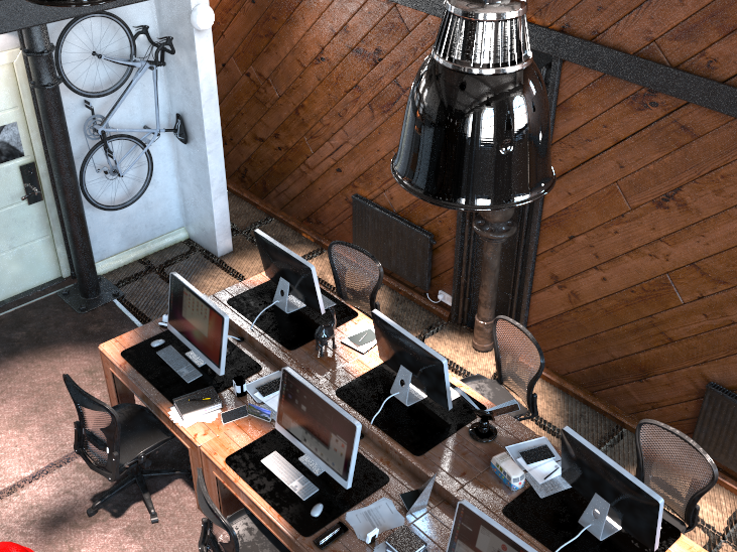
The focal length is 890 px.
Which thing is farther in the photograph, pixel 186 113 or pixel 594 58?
pixel 186 113

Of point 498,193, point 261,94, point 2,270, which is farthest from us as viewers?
point 261,94

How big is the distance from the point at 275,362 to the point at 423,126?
14.4 feet

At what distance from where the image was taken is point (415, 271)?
321 inches

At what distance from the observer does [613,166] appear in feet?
20.3

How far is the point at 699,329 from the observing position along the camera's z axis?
6.18 m

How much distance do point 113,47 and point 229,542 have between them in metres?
4.74

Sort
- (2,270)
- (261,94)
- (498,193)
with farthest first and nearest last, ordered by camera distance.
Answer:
(261,94), (2,270), (498,193)

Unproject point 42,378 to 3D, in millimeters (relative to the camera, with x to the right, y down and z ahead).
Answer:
(-2681, 844, 7457)

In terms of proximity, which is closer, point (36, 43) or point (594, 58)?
point (594, 58)

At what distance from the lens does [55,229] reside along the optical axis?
838 cm

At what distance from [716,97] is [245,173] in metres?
5.65

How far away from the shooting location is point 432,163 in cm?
227

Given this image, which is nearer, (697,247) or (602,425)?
(697,247)

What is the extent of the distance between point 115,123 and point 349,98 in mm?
2140

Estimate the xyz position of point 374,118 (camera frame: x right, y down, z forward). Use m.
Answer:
(0.05, -1.39, 7.87)

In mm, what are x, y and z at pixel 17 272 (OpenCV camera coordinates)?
(-3221, -32, 8329)

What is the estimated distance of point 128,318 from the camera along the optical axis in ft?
26.7

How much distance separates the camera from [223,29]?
906 cm

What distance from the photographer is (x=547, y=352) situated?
7398 millimetres

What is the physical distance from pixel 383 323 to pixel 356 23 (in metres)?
2.91

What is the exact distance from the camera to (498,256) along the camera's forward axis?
7237 mm

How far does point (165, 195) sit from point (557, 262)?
407cm
